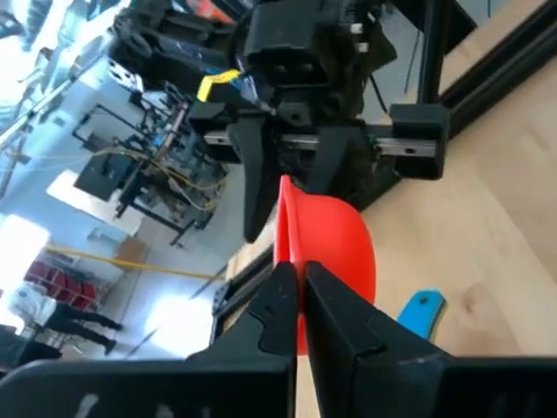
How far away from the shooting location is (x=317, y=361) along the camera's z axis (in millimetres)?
89

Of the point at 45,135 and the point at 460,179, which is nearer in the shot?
the point at 460,179

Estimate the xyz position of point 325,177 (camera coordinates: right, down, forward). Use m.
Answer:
(0.028, -0.019, 0.228)

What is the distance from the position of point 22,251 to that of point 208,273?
9.082ft

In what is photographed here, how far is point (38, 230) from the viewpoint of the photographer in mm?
4772

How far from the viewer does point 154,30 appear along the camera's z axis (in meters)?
0.381

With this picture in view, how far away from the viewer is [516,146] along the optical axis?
1.330 feet

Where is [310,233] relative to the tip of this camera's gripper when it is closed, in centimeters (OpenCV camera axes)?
(0.3, -1.2, 1.1)

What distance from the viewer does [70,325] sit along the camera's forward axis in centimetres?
452.1

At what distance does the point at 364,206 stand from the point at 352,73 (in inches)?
13.30

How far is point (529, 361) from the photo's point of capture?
0.115ft

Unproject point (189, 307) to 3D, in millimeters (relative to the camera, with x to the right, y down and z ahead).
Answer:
(-855, 943, 3590)

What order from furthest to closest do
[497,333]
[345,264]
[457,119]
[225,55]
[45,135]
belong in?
1. [45,135]
2. [457,119]
3. [225,55]
4. [497,333]
5. [345,264]

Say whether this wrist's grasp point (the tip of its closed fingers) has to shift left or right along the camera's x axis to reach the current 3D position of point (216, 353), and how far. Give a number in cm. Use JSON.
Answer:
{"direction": "left", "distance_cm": 1.7}

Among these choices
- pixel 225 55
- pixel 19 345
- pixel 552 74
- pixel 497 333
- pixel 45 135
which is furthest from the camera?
pixel 45 135

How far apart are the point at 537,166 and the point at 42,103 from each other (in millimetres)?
5595

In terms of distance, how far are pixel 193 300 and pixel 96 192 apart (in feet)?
5.959

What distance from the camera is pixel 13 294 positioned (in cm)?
441.5

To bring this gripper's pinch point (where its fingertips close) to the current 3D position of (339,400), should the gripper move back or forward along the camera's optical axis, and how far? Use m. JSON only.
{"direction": "back", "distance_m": 0.035}

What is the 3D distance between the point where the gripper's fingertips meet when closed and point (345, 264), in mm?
17

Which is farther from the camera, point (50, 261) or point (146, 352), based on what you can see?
point (50, 261)

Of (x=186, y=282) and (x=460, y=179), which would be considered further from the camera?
(x=186, y=282)

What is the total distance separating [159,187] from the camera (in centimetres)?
468.4

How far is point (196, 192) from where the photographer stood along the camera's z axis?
4838 millimetres

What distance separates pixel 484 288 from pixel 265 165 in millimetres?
247

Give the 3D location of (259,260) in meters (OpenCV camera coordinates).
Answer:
(-0.037, 0.100, 0.729)

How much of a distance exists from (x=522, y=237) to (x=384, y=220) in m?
0.191
